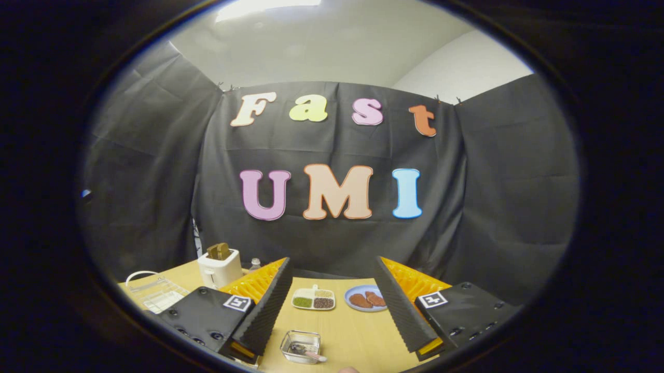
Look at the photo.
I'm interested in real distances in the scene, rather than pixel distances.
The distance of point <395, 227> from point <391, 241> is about 8.7 cm.
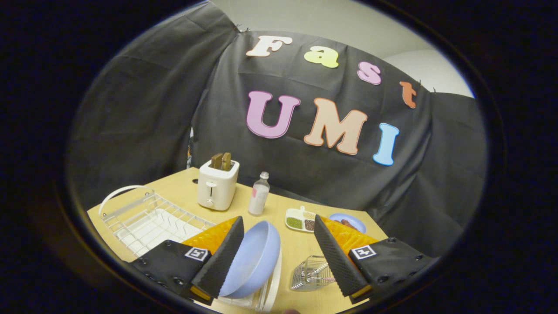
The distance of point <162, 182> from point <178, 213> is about 29.4 cm.
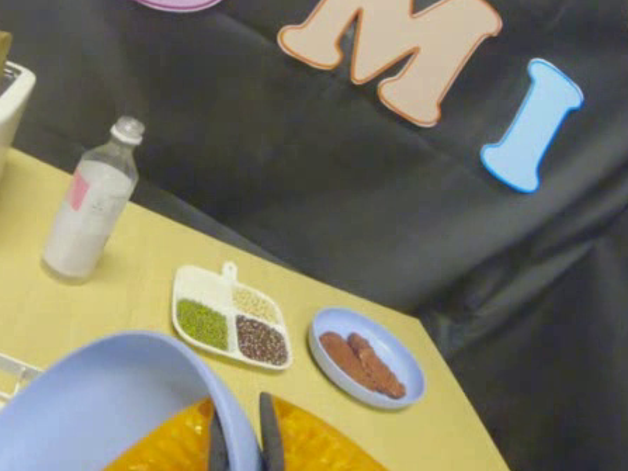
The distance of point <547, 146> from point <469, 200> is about 21.9 cm.
